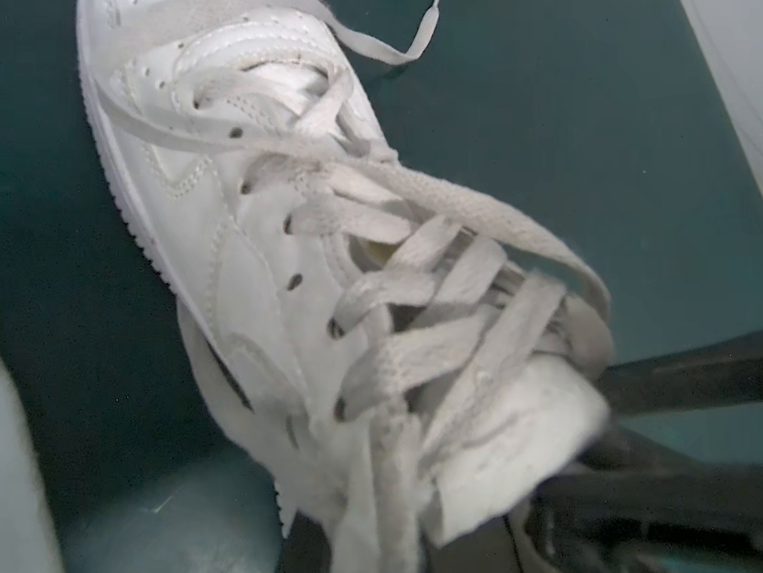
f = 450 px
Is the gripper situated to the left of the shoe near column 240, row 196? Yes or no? No.
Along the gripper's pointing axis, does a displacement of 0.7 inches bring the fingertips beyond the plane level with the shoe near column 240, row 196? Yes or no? No.
